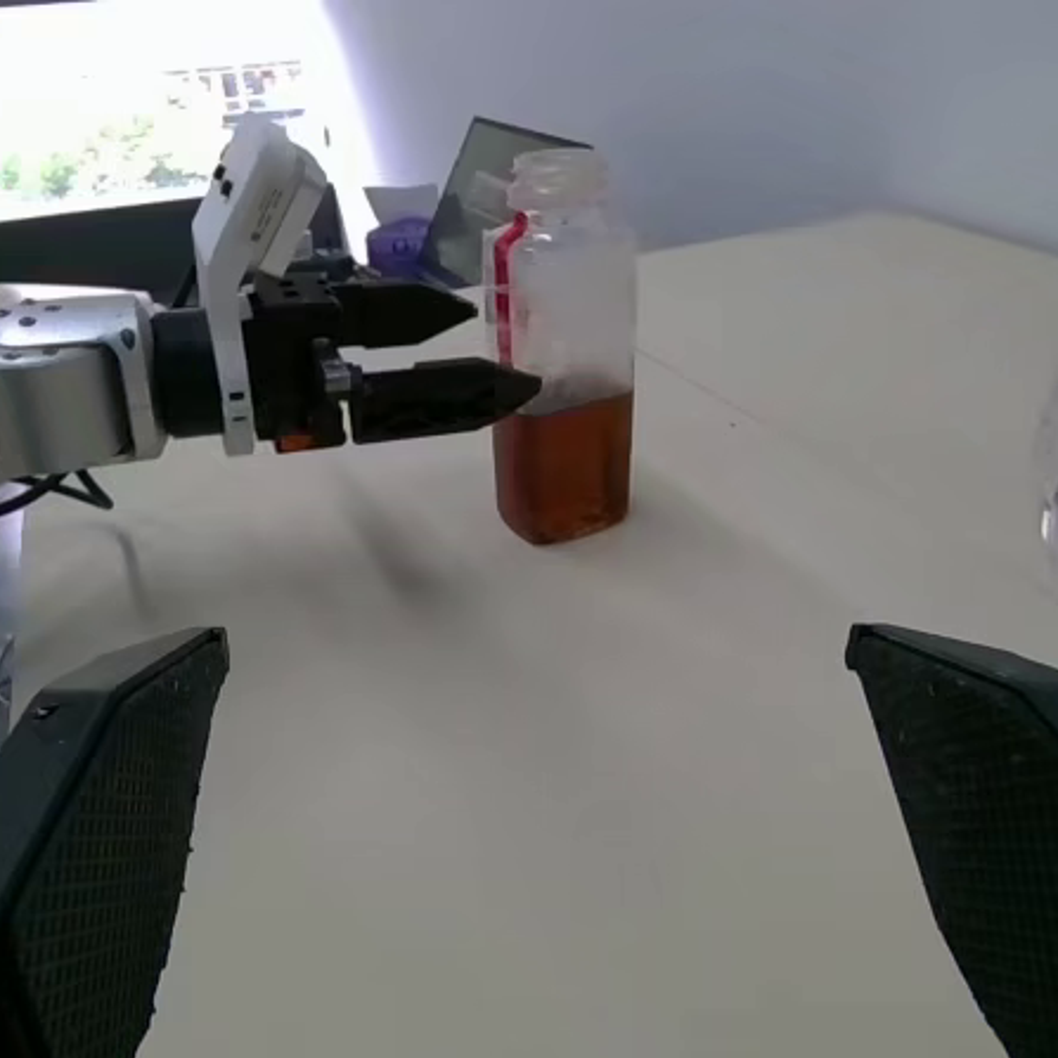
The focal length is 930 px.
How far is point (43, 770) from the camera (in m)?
0.067
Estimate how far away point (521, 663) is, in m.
0.341
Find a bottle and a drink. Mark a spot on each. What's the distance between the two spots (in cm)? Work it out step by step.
Bottle: pixel (559, 266), depth ≈ 35.1 cm
Drink: pixel (559, 462), depth ≈ 39.7 cm
Gap across the image ≈ 7.0 cm
Depth gap = 39.7 − 35.1 = 4.6 cm
Distance = √(gap across the image² + depth gap²) = √(7.0² + 4.6²) = 8.4 cm
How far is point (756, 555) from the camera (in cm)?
39.0
